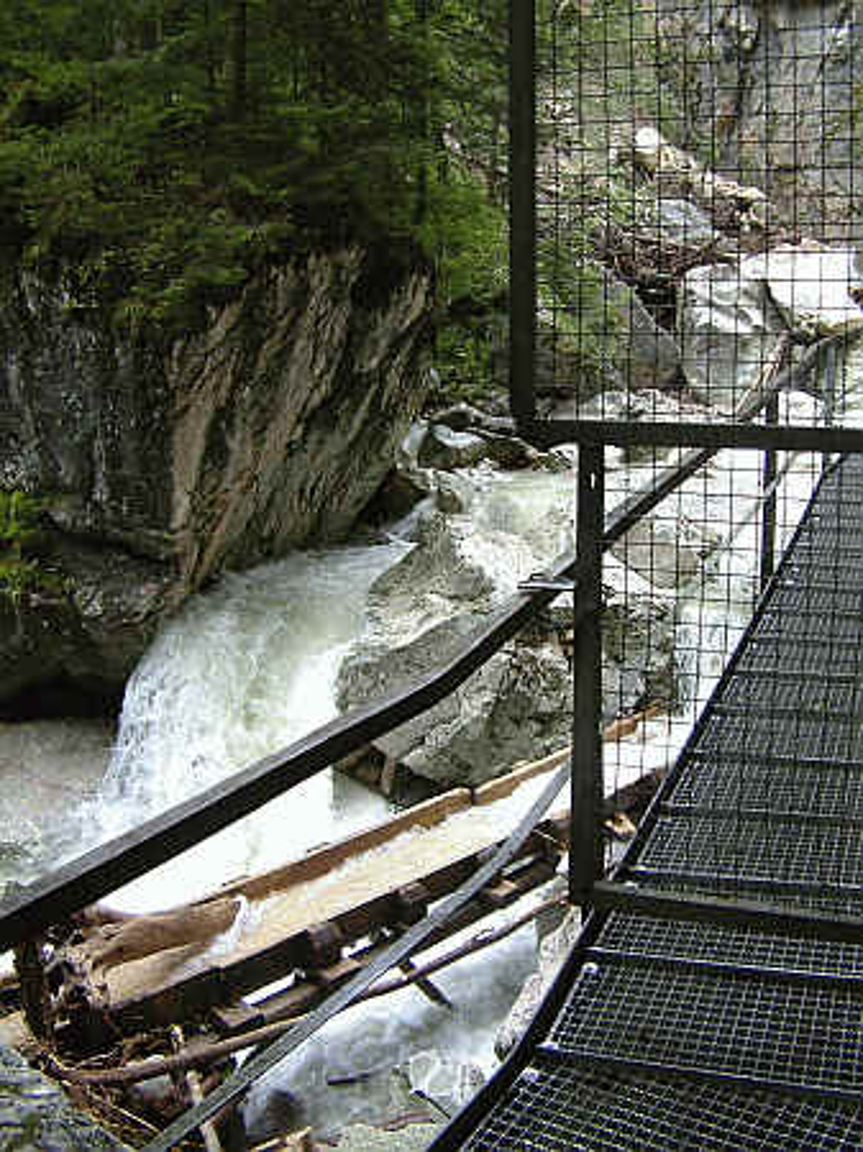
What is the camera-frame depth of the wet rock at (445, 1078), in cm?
516.8
